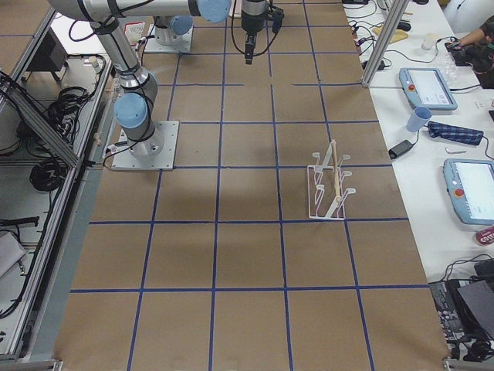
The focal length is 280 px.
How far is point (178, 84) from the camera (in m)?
1.419
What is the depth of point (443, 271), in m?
1.033
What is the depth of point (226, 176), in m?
1.158
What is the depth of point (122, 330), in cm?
88.8
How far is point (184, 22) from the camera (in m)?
1.364
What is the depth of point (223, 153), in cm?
121.6
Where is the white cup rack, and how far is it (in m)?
(326, 189), 1.118 m
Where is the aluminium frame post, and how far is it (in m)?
(394, 17), 1.107 m
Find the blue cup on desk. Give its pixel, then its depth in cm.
(421, 114), 131.2 cm
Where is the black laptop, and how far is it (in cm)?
(465, 308), 90.4 cm
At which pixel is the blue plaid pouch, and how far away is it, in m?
(449, 133), 1.310 m
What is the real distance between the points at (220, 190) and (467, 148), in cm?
114.8
